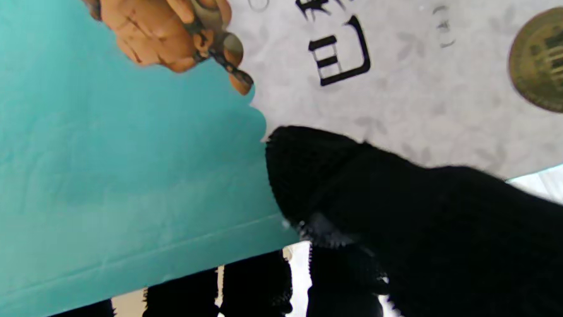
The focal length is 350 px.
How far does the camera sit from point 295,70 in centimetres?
9.9

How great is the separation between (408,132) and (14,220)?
0.114m

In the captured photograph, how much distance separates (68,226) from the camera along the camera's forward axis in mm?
95

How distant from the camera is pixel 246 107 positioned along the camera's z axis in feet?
0.322

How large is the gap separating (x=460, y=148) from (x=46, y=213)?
0.118 metres

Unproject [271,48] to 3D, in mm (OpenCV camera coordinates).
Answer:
(-3, -31, 100)

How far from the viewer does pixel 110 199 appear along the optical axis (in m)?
0.096

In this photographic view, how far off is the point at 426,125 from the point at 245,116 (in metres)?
0.051

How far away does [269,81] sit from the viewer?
99mm

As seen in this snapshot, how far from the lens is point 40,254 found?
3.71 inches

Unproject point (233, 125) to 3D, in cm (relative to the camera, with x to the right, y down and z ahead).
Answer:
(-1.4, -0.9, 9.8)

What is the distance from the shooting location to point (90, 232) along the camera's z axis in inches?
3.74

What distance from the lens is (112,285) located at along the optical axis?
94 millimetres

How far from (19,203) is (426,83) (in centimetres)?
11.9

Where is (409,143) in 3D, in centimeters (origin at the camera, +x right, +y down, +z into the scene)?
(3.6, -0.4, 9.8)

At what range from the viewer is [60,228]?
9.5cm
